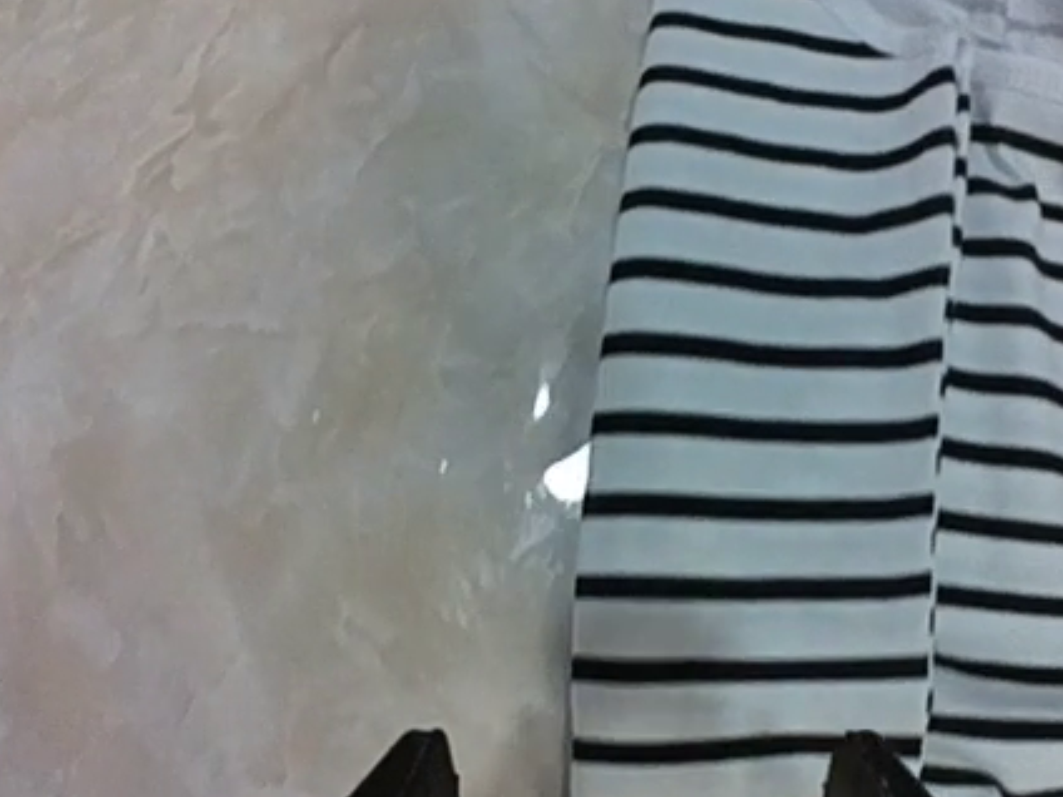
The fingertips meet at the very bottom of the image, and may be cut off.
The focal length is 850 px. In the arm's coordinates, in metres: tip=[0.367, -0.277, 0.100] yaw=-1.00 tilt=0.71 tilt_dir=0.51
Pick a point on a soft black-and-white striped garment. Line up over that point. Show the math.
Soft black-and-white striped garment: at (958, 467)
Where the gripper would land: (620, 685)
Gap right in the image ≈ 0.083 m
Gap up in the image ≈ 0.049 m
Image right, in the arm's axes = (cos(yaw), sin(yaw)) = (cos(-1.00), sin(-1.00)) = (0.540, -0.841)
Image up, in the arm's axes = (-sin(yaw), cos(yaw)) = (0.841, 0.540)
Move = gap right * image right + gap up * image up = 0.083 * (0.540, -0.841) + 0.049 * (0.841, 0.540) = (0.086, -0.043) m
Target = tip + move = (0.367, -0.277) + (0.086, -0.043) = (0.453, -0.320) m
Distance to move = sqrt(0.086^2 + (-0.043)^2) = 0.096 m
Already lined up (within 0.02 m)? 0.096 >= 0.02, so no
